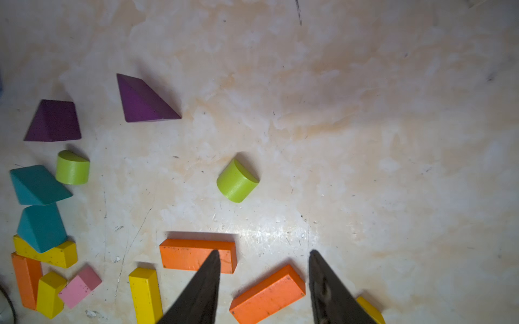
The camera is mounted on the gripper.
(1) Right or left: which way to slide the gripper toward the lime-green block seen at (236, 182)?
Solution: Pretty sure it's left.
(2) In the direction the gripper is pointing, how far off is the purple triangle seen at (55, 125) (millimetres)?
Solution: Approximately 131 mm.
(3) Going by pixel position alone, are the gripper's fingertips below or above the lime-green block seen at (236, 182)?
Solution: In the image, the gripper's fingertips are below the lime-green block seen at (236, 182).
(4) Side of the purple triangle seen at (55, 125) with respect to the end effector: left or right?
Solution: Left, I think.
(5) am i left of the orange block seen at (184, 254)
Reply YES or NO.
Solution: NO
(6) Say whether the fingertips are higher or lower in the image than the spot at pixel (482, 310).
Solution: The fingertips are higher in the image.
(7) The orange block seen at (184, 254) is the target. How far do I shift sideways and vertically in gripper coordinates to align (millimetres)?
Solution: Shift 87 mm left and 95 mm down.
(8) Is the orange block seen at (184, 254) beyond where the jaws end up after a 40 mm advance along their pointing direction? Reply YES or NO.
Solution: YES
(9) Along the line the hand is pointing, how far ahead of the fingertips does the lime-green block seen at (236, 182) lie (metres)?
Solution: It's 0.087 m.
